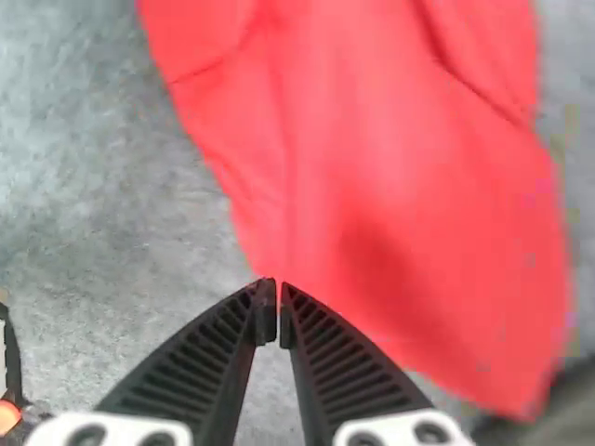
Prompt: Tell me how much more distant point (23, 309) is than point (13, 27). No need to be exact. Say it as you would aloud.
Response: four centimetres

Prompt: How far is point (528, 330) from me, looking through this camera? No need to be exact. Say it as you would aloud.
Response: twenty-three centimetres

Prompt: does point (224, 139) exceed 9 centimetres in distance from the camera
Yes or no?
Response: yes

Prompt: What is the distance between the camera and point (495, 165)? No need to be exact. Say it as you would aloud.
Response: twenty-one centimetres

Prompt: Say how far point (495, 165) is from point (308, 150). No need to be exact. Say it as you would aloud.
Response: nine centimetres

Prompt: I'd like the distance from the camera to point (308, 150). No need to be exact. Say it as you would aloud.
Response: twenty centimetres

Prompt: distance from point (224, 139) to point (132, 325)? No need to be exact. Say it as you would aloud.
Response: thirteen centimetres

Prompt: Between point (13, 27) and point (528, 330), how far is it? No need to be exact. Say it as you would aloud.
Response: thirty-one centimetres

